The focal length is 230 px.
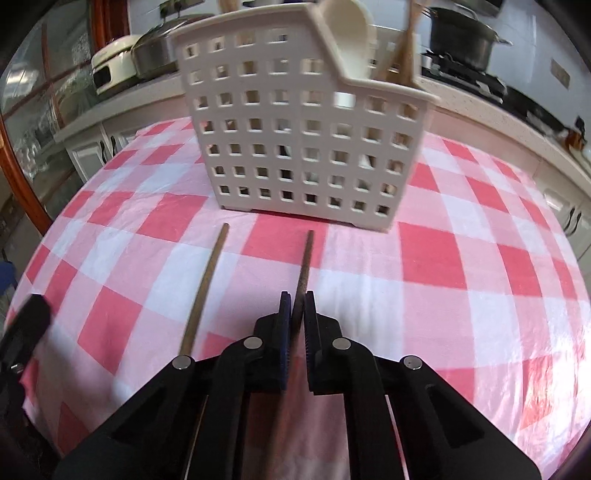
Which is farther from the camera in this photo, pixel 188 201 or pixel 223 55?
pixel 188 201

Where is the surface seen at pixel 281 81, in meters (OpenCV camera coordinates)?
(-0.008, -0.084, 0.096)

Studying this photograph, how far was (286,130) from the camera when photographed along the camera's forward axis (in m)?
0.121

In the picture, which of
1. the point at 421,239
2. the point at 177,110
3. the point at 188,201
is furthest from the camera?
the point at 177,110

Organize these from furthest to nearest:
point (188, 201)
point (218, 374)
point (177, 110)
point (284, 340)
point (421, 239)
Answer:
point (177, 110) → point (188, 201) → point (421, 239) → point (284, 340) → point (218, 374)

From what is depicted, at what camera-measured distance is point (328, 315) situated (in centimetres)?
12.9

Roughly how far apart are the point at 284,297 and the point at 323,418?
0.070m

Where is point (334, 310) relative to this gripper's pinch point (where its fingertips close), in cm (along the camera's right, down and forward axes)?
(2.1, 0.3, 0.1)

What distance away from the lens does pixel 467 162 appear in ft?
0.841

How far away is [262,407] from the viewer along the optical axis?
95mm

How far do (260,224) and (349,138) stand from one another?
9.4 centimetres

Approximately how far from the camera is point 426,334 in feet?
0.382

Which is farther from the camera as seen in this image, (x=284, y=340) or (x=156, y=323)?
(x=156, y=323)

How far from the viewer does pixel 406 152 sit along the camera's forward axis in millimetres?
111

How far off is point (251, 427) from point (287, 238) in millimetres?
127

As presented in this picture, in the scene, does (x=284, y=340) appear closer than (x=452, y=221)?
Yes

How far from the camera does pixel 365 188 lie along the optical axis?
5.60 inches

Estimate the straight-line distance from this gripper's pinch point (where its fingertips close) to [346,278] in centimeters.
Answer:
3.7

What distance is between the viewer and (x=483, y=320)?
0.380 ft

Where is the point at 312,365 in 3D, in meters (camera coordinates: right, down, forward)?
(0.006, 0.042, 0.072)

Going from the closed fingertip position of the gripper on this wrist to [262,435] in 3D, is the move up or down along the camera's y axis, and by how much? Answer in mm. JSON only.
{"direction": "down", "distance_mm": 61}

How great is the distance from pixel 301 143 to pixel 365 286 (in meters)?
0.096

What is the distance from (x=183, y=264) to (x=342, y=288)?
113mm

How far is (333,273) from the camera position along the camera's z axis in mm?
147

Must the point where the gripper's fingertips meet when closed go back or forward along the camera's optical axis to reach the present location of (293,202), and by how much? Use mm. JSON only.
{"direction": "forward", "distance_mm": 35}

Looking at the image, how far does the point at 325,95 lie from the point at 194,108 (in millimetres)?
82

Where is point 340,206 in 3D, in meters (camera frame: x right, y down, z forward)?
(0.031, -0.027, 0.158)
